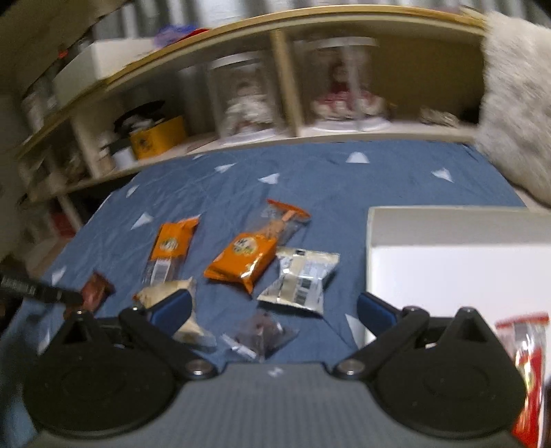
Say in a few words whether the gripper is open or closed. It is open
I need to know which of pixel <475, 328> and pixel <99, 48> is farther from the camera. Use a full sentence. As for pixel <475, 328> and pixel <99, 48>, the farther away is pixel <99, 48>.
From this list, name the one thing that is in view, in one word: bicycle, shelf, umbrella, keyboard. Shelf
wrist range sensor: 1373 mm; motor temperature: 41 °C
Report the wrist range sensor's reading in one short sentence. The wrist range sensor reads 1373 mm.
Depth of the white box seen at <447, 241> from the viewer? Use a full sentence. The depth at the white box seen at <447, 241> is 9.8 inches.
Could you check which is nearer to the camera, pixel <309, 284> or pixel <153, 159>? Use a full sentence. Out of pixel <309, 284> and pixel <153, 159>, closest to the camera is pixel <309, 284>.
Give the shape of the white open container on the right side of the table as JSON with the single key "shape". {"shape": "rectangular"}
